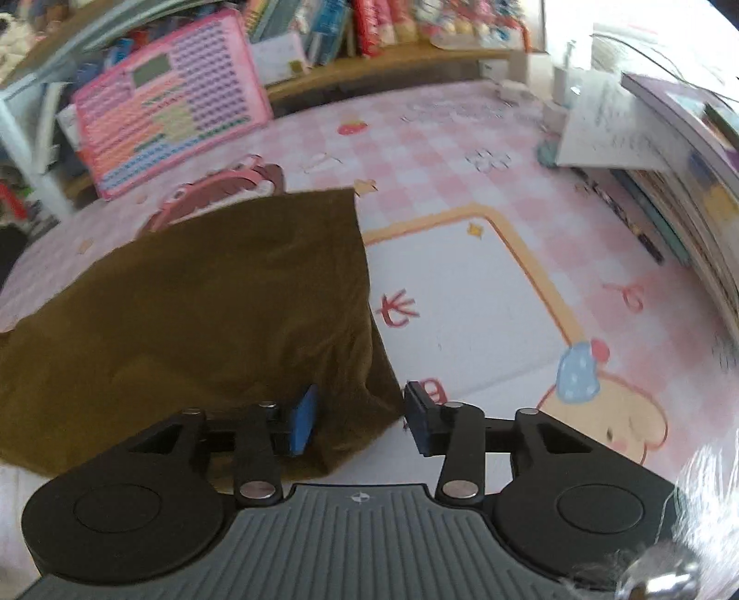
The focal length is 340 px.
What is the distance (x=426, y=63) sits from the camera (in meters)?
0.434

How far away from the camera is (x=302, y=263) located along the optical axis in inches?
9.01

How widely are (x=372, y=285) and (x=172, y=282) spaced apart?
0.511 ft

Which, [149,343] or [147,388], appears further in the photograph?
[149,343]

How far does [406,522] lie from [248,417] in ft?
0.176

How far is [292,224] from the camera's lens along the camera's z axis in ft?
0.790

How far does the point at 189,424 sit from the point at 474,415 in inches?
3.03

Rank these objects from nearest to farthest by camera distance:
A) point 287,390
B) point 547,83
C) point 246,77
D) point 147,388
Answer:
1. point 287,390
2. point 147,388
3. point 547,83
4. point 246,77

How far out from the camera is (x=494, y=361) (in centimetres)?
18.4

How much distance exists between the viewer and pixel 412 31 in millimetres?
473

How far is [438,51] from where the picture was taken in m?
0.439

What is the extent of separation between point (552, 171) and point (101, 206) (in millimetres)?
638

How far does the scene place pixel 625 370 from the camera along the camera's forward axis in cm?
16.0

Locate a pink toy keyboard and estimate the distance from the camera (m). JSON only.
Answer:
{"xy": [171, 101], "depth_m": 0.392}

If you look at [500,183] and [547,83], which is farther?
[547,83]

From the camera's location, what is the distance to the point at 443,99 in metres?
0.395

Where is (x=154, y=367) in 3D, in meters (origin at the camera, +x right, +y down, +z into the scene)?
(-0.143, 0.041, 0.209)

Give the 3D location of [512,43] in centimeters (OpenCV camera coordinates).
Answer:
(26.3, -45.5, 41.8)
